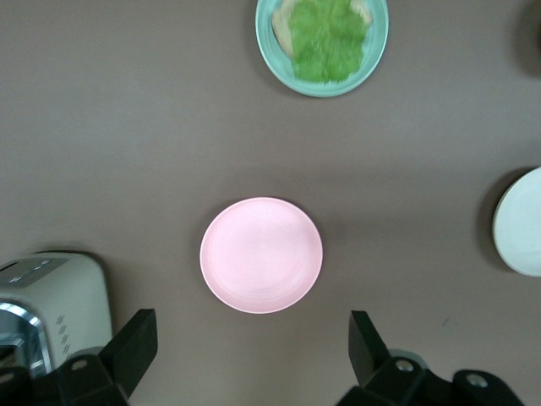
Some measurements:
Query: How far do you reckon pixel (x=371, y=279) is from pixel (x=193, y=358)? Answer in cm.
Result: 34.7
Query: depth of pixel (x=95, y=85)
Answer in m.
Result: 0.487
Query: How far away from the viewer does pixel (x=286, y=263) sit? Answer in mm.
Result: 560
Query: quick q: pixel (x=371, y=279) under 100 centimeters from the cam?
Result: yes
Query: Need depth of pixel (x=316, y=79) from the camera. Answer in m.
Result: 0.500
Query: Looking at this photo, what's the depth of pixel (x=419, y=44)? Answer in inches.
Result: 20.4
